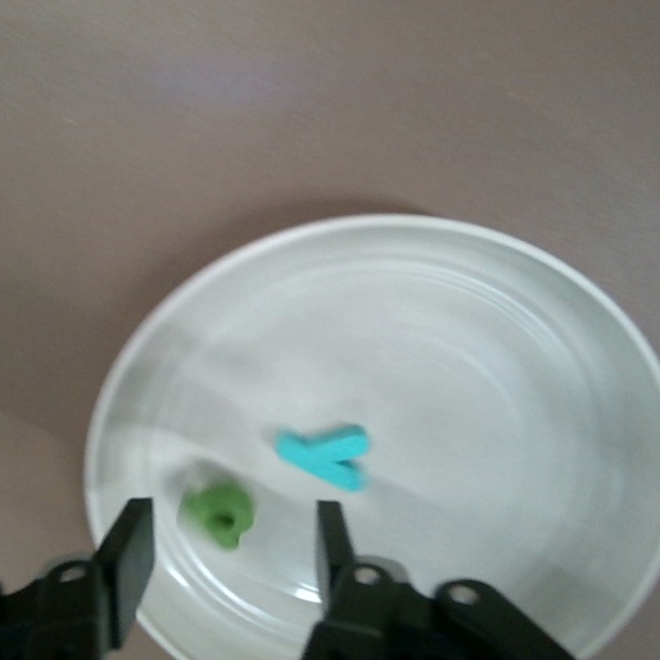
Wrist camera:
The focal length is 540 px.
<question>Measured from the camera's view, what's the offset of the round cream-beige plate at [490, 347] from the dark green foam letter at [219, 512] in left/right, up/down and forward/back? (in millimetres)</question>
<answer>94 mm to the right, 63 mm up and 22 mm back</answer>
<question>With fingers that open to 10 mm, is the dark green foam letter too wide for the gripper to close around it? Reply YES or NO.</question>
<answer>YES</answer>
